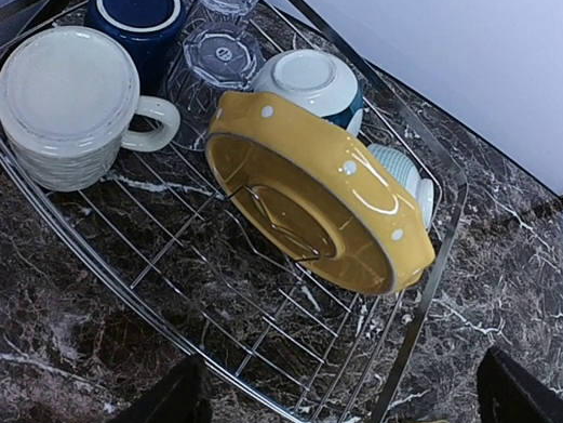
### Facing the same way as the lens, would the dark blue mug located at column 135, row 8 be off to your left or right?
left

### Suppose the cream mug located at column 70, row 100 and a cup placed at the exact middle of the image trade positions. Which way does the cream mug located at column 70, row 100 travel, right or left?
right

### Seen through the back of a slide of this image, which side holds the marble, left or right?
right

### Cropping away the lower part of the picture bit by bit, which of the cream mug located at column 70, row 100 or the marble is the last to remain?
the cream mug

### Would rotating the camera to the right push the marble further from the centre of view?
yes

